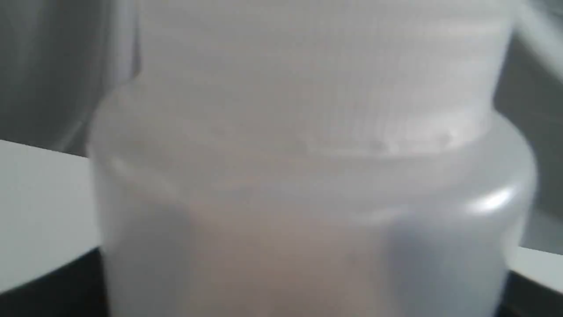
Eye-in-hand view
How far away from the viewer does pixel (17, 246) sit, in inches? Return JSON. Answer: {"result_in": 16.5}
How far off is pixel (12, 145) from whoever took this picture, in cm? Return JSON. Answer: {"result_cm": 54.3}
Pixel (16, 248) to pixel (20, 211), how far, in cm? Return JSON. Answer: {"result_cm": 5.7}
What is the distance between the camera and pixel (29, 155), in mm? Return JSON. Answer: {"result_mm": 534}
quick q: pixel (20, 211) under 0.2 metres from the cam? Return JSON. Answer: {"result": false}
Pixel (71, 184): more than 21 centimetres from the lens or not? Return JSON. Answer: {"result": true}
